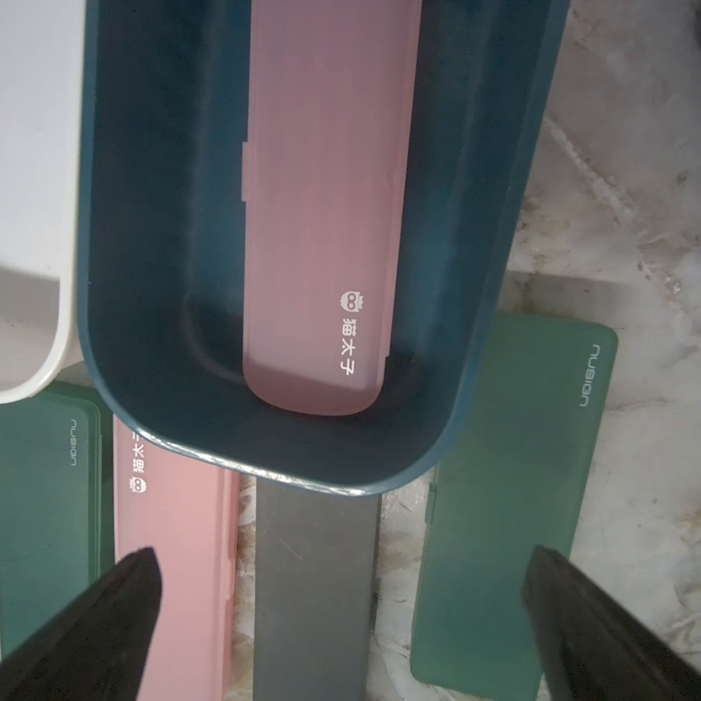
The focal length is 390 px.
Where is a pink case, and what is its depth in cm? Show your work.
Position in the image: (326, 212)
Endpoints: (243, 200), (402, 209)
Size in the image = √((402 - 243)² + (209 - 200)²) = 159 px
Physical size ≈ 7.5 cm
Depth = focal length × physical size / size in the image = 390 × 7.5 / 159 = 18.4 cm
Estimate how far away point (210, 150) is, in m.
0.204
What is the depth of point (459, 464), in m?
0.198
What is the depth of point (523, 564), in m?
0.202
